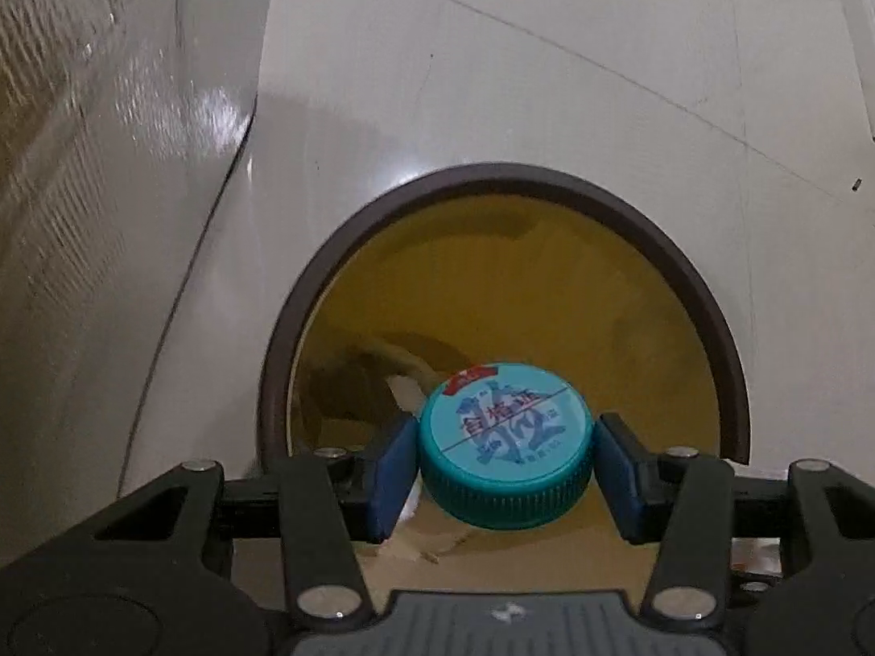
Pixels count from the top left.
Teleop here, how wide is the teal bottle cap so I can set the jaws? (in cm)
About 3.9 centimeters across.
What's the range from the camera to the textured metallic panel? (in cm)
It's 10.6 centimeters away.
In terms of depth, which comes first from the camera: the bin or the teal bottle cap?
The teal bottle cap is nearer.
